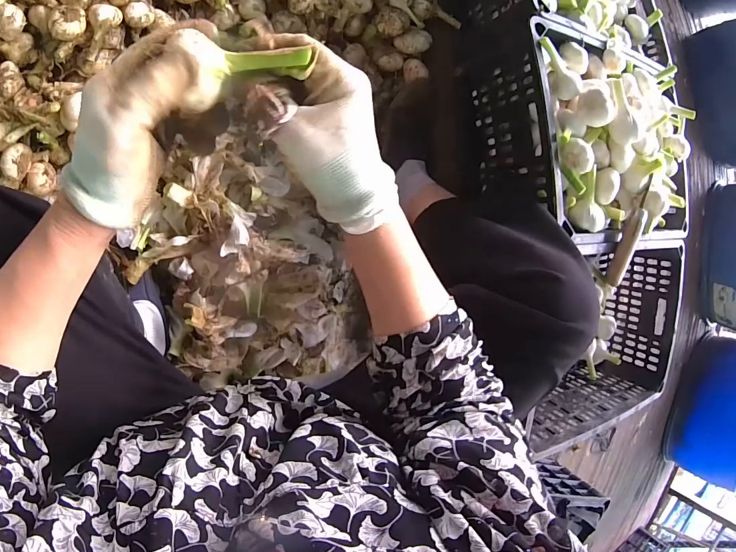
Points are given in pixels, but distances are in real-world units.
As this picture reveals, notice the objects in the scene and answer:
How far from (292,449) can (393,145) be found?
0.501 m

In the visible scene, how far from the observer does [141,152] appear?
0.185 metres

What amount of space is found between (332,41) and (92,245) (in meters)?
0.551

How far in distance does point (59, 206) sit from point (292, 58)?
6.34 inches

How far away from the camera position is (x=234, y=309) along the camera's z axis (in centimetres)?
56.6

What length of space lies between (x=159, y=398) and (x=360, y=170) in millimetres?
268

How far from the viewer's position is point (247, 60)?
206 mm

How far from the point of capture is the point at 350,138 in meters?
0.230

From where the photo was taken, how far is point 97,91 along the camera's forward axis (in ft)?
0.564

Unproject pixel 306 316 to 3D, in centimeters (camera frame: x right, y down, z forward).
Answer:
(-9.1, 6.0, 60.8)

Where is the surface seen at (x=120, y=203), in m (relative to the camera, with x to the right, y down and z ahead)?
(-0.138, -0.041, 0.199)

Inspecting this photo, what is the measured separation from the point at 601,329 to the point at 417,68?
61.0 cm

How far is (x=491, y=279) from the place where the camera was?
39.7 centimetres

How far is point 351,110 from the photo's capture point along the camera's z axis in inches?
8.88

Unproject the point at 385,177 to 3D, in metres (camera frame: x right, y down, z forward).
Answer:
(0.012, -0.062, 0.259)

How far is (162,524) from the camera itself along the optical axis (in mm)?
162

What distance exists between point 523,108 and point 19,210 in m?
0.578

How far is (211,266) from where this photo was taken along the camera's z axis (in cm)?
54.3
